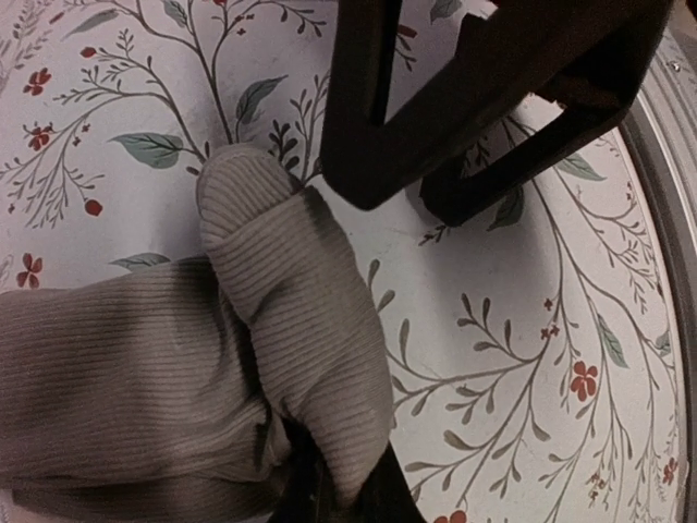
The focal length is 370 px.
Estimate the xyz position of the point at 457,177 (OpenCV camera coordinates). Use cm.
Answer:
(3.7, -2.6, 11.8)

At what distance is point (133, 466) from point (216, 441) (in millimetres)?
26

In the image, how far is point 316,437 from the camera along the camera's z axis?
0.243 feet

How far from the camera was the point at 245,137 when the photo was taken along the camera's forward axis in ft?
0.41

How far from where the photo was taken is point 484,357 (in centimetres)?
11.7

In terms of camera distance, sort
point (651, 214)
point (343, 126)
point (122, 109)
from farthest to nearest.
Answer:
point (651, 214) > point (122, 109) > point (343, 126)

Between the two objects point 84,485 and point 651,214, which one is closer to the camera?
point 84,485

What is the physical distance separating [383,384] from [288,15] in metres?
0.15

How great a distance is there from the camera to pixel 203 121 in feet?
0.41

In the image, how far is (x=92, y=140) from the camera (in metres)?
0.12

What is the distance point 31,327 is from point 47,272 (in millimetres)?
31

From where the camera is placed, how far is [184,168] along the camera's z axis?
0.12 metres

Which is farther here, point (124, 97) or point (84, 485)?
point (124, 97)

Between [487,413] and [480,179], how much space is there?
78 millimetres

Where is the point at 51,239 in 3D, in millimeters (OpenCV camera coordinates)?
(-108, -6, 107)

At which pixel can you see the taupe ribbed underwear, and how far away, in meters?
(271, 326), 0.083 meters

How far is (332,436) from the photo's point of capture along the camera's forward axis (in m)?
0.07

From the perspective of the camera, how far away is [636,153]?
0.532ft
